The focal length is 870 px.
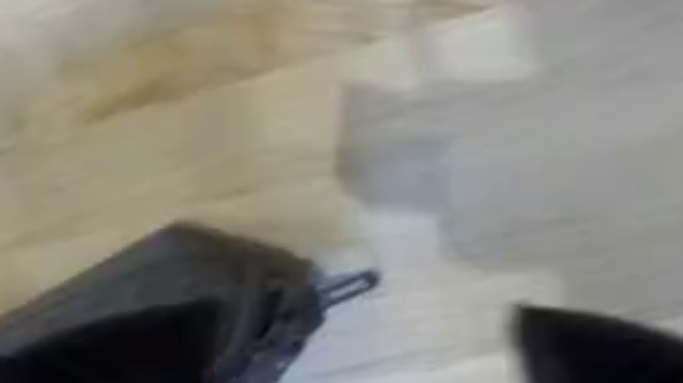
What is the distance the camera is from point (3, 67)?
37.8 centimetres

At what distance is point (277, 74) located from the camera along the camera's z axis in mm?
357

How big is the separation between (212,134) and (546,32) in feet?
0.46

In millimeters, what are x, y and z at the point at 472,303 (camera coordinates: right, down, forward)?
(55, 47, 362)

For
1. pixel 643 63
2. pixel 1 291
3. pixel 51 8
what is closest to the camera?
pixel 643 63

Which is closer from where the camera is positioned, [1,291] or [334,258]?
[334,258]

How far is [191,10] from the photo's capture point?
35.7cm

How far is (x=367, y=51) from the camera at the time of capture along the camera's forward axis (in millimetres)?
347

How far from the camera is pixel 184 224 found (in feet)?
1.23

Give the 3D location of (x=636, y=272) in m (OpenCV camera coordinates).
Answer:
(0.118, 0.033, 0.345)

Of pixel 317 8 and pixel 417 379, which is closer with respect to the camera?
pixel 317 8

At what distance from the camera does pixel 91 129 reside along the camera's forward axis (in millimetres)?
377

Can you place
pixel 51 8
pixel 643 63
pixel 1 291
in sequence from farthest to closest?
pixel 1 291 → pixel 51 8 → pixel 643 63

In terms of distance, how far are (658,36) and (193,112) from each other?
185mm

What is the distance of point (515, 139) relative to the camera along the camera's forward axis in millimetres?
344

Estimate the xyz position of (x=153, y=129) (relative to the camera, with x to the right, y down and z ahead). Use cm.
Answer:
(-7.9, -2.6, 37.2)

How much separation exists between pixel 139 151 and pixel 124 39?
4.7 cm

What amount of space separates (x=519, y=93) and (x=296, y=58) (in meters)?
0.09

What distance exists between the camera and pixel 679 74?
326mm

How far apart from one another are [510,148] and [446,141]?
26 millimetres

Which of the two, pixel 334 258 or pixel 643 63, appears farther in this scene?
pixel 334 258

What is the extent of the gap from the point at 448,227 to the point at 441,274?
2.1cm

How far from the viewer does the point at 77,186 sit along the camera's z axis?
38.5cm
